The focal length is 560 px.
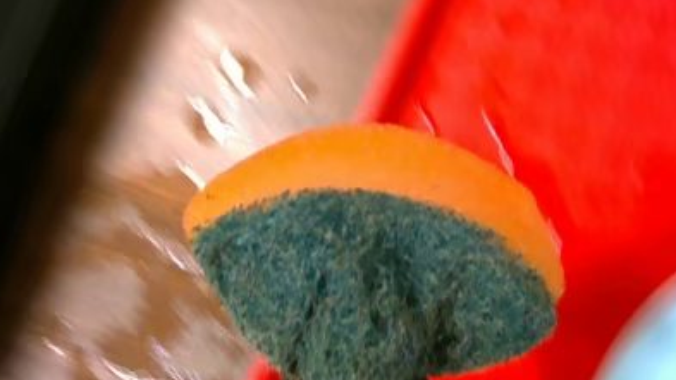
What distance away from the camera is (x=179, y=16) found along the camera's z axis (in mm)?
252

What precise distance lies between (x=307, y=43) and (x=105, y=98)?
0.315ft

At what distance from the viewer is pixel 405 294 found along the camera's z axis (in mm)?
73

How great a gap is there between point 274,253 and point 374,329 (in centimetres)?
1.6

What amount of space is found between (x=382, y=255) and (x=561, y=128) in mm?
155

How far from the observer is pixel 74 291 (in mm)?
243

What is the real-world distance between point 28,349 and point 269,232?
220mm

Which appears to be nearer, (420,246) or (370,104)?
(420,246)

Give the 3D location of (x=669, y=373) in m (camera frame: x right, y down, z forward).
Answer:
(0.110, 0.061, 0.181)

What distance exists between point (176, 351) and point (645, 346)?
173 millimetres

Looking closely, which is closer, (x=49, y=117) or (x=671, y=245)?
(x=671, y=245)

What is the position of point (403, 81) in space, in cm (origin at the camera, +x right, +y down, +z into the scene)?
(2.5, -4.2, 21.3)

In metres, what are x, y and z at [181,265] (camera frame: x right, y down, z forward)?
(-0.064, 0.031, 0.233)

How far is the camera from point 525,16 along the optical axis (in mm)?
211

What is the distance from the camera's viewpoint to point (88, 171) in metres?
0.25

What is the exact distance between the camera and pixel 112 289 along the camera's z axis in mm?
239

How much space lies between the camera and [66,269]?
245 millimetres

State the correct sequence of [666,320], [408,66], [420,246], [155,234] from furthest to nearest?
[155,234]
[408,66]
[666,320]
[420,246]

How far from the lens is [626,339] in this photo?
18.7 cm

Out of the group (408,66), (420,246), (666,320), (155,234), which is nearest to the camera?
(420,246)

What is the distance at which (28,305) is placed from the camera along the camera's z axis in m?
0.25

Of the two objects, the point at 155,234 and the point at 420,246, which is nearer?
the point at 420,246

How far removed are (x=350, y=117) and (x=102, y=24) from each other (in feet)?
0.41
